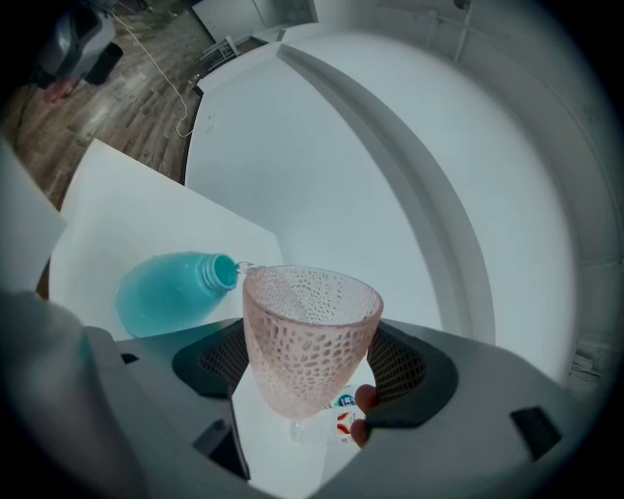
The 3D distance between the spot at [431, 175] and the spot at [413, 189] comes to four inches.
From the camera, the spot at [279, 120] is more distant than the spot at [431, 175] by thirteen inches.
Between the spot at [211, 298] and the spot at [413, 189], the nearer to the camera turns out to be the spot at [211, 298].
The real-world distance between the spot at [339, 161] and the spot at [383, 255] is approximately twenty inches.
Taking depth into account, the spot at [279, 120] and the spot at [211, 298] are forty-seven inches apart.
